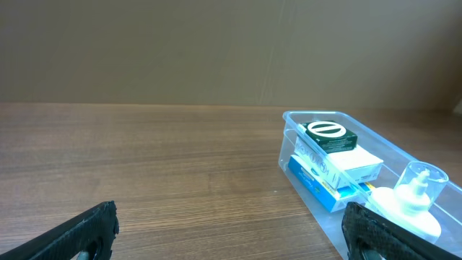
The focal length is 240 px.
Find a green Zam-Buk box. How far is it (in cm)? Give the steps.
Location: (336, 139)
Edge pixels: (311, 138), (355, 134)
Size in the image = sqrt((355 - 311)^2 + (138 - 134)^2) = 44 px
True size: about 6.8 cm
Distance = focal length * true size / size in the image = 240 * 6.8 / 44 = 37.1 cm
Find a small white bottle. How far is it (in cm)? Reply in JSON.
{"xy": [403, 203], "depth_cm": 21.7}
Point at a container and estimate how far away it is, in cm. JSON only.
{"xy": [445, 209], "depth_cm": 27.1}
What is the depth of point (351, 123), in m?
0.407
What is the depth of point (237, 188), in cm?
36.9
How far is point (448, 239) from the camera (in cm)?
26.3
